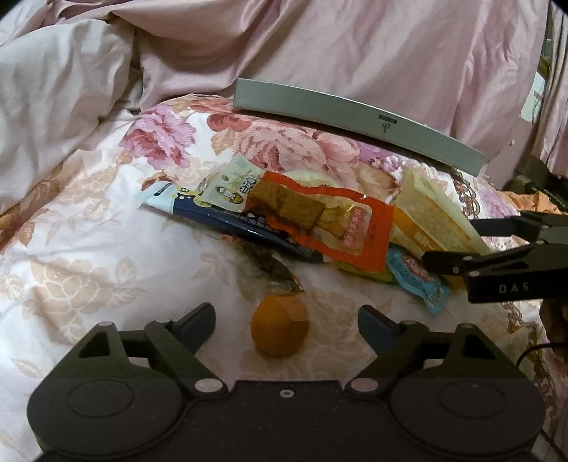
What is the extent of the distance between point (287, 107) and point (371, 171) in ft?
0.41

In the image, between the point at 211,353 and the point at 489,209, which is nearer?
the point at 211,353

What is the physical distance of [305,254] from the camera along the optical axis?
0.21 meters

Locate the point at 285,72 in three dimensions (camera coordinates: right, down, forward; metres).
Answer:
(-0.002, -0.387, 0.503)

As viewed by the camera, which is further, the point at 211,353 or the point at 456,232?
the point at 456,232

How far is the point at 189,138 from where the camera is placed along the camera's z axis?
0.937ft

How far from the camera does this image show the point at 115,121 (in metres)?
0.31

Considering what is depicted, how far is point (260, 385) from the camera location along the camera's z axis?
0.198ft

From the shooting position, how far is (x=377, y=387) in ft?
0.19

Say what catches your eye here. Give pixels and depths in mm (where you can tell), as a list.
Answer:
- small orange fruit (280, 328): 140 mm
- rumpled pink quilt (60, 106)
- bed (88, 248): 163 mm
- red pouch (329, 223): 226 mm

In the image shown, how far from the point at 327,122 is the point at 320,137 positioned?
2.0 centimetres

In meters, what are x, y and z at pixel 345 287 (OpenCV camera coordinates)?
(0.047, 0.033, 0.205)

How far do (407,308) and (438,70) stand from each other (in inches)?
24.82

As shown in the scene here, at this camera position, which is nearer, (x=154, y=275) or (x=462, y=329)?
(x=462, y=329)

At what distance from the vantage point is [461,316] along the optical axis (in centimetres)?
20.8

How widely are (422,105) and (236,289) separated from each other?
0.67m

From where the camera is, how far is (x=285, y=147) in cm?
29.3

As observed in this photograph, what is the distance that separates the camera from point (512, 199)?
1.862 feet
